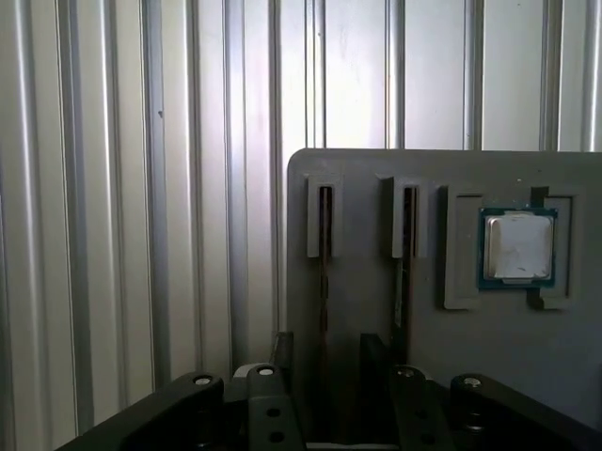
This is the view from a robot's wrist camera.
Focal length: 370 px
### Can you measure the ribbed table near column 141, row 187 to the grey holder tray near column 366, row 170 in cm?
11.0

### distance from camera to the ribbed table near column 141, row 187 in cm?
18.2

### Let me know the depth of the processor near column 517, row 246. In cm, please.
16.8

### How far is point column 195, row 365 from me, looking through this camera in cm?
18.8

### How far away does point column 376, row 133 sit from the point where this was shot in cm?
18.3

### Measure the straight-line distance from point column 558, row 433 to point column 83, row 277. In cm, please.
19.6

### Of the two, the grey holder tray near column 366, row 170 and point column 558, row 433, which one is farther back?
grey holder tray near column 366, row 170

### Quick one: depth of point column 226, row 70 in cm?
18.0

